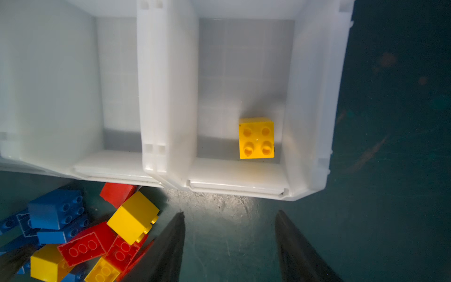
Measured along the approach axis, the fingertips are short of the yellow brick seen at (256, 131) by 2.6in.
The axial distance from the jaws to the red lego seen at (90, 245) is 2.5in.
To center on the yellow brick seen at (256, 131), the arm must translate right.
The gap between the jaw tips and the blue lego seen at (57, 208) is about 9.2in.
Measured from the camera, the yellow lego seen at (132, 220) is 7.3in away.
In the gripper's camera frame, the direction toward the red lego seen at (90, 245) is down.
